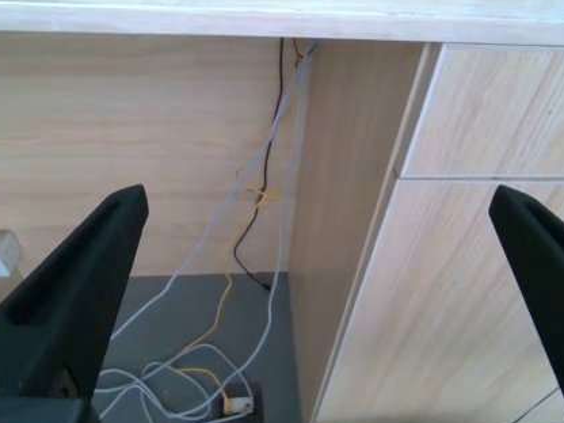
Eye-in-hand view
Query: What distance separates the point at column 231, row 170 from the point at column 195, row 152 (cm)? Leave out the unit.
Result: 8.7
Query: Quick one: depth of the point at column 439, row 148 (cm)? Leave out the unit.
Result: 41.5
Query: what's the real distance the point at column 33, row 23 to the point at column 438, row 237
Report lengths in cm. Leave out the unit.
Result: 41.5
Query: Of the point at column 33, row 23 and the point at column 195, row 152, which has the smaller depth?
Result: point at column 33, row 23
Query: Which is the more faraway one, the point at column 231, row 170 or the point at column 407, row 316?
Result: point at column 231, row 170
